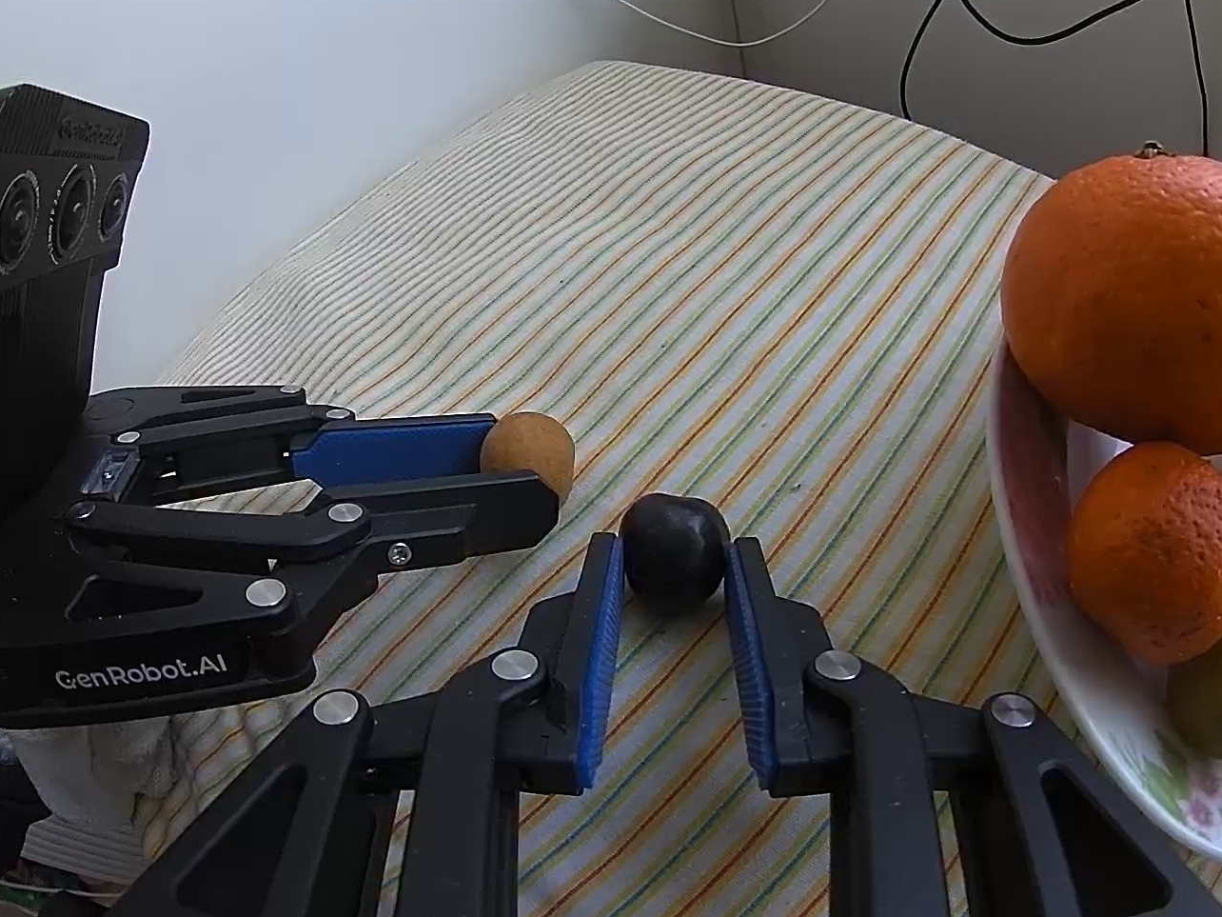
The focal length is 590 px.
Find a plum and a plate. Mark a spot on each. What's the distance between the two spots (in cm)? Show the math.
Plum: at (673, 550), depth ≈ 11.6 cm
Plate: at (1034, 624), depth ≈ 7.8 cm
Offset across the image ≈ 6.0 cm
Depth offset = 11.6 − 7.8 = 3.8 cm
Total distance = √(offset across the image² + depth offset²) = √(6.0² + 3.8²) = 7.1 cm
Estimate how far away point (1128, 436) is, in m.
0.08
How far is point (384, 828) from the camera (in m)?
0.06
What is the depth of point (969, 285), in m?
0.17
